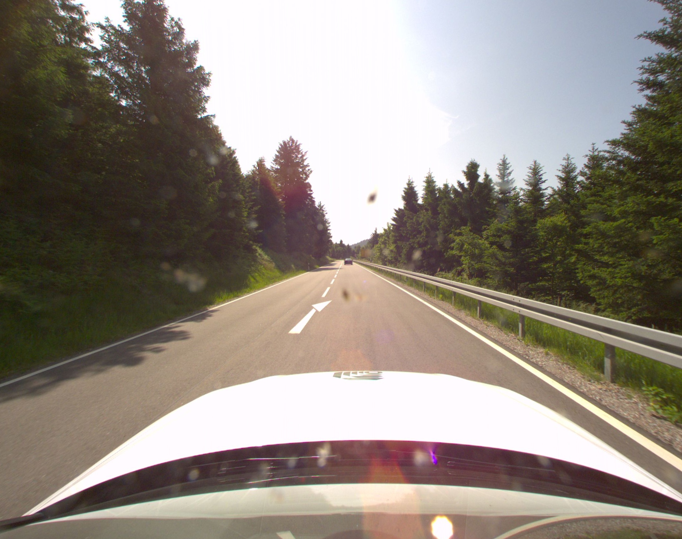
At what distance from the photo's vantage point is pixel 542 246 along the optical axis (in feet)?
59.3

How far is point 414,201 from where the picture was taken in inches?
1743

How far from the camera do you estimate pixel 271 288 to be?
57.7 ft

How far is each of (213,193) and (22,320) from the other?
10.8 metres

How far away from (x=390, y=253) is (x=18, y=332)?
50.0 meters

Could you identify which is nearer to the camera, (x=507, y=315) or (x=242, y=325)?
(x=507, y=315)

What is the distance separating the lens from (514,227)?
17788mm

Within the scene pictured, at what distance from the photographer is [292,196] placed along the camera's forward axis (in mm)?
57115

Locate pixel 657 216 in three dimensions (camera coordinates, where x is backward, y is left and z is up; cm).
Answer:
(-814, -899, 148)

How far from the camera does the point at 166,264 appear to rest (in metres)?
15.0

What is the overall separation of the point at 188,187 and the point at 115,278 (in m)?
5.21

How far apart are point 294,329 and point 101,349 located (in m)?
3.58

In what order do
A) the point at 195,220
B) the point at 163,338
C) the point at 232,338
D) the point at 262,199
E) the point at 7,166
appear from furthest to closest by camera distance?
the point at 262,199 > the point at 195,220 > the point at 7,166 > the point at 163,338 > the point at 232,338

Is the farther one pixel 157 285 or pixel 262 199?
pixel 262 199

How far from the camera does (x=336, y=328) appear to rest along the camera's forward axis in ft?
22.1

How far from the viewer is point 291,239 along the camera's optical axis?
176ft

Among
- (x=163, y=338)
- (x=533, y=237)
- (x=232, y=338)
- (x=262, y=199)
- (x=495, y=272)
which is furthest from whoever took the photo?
(x=262, y=199)

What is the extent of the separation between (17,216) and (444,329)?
1246 cm

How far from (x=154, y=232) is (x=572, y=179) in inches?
1203

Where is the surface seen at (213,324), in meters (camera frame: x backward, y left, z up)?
(-7.78, 3.16, -1.34)

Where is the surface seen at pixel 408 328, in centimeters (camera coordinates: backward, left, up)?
(-649, -147, -124)

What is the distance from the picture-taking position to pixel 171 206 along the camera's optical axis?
14786mm

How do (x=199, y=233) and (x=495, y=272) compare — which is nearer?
(x=199, y=233)
